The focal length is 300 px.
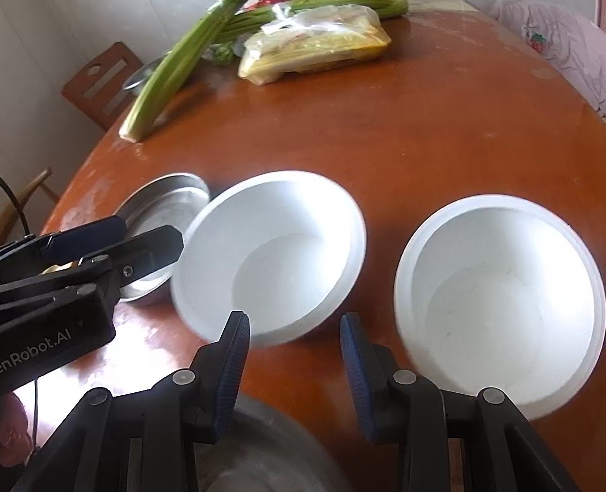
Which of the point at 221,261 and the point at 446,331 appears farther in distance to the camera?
the point at 221,261

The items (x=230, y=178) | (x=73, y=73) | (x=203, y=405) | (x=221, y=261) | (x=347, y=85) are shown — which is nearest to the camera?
(x=203, y=405)

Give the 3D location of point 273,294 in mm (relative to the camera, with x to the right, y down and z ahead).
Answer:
(-19, 30, 185)

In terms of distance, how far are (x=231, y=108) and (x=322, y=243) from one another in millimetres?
277

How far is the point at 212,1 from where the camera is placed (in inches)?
32.66

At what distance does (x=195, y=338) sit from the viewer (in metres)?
0.195

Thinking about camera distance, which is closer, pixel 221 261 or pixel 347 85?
pixel 221 261

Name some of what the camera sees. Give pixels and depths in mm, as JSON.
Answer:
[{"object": "larger steel dish", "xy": [274, 483], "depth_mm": 127}, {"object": "white bowl", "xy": [274, 250], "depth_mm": 205}, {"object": "round steel plate", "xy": [162, 202], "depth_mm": 287}]

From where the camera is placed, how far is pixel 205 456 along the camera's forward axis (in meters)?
0.141

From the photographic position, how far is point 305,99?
330 millimetres

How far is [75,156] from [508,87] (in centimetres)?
147.4

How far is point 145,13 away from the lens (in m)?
0.833

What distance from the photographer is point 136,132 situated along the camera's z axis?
39.3 cm

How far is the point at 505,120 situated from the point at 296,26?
0.315 metres

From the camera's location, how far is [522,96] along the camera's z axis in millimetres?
246

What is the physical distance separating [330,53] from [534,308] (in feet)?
1.175

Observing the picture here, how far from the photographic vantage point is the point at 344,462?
0.130 metres

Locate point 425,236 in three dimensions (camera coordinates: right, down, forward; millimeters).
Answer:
(57, -5, 132)
